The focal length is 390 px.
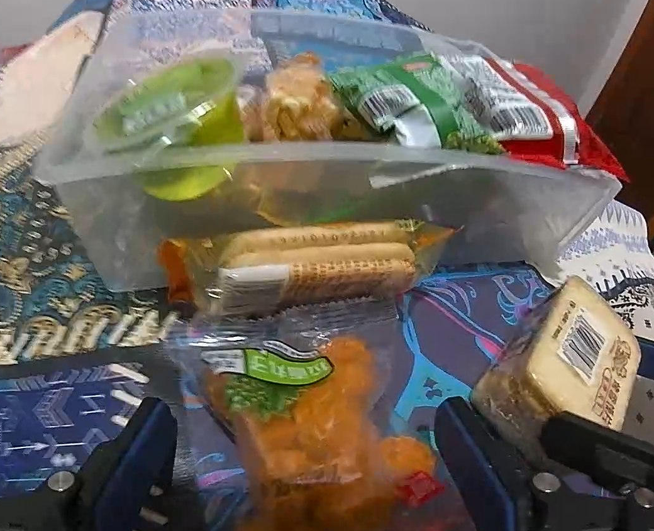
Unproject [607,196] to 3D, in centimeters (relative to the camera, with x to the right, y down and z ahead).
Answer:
(15.1, -4.1, 16.6)

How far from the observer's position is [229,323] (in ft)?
0.463

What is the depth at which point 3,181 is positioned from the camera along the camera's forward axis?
17.3cm

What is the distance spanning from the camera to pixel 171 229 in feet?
0.405

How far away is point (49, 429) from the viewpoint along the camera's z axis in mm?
102

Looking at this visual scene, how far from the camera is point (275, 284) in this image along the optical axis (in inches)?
4.84

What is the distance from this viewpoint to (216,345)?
0.136 metres

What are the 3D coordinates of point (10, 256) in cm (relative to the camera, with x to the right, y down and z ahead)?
(-15.7, -0.8, 14.6)

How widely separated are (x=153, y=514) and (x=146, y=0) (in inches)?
18.90

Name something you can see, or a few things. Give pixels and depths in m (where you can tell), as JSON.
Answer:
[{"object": "green jelly cup", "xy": [171, 114], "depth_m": 0.101}, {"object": "wrapped yellow cake", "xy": [568, 359], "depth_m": 0.121}, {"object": "biscuit pack", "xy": [322, 262], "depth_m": 0.126}, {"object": "clear plastic bin", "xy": [523, 200]}]

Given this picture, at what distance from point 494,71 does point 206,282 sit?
18.5 centimetres

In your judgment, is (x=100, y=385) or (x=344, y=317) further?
(x=344, y=317)

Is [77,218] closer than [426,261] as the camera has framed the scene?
Yes

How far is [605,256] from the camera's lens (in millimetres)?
231

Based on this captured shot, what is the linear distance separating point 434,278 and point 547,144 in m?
0.083

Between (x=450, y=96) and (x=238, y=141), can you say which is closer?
(x=238, y=141)

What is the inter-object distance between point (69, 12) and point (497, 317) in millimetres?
674

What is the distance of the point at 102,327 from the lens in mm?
132
